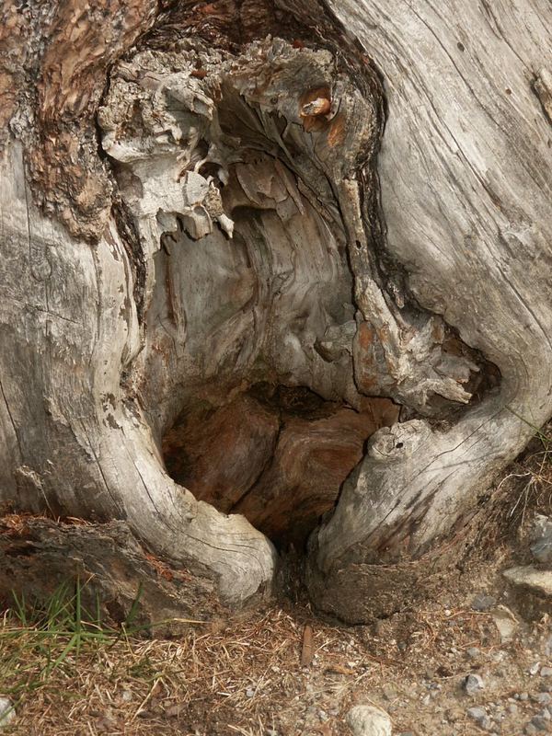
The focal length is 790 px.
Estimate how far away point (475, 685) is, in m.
2.861
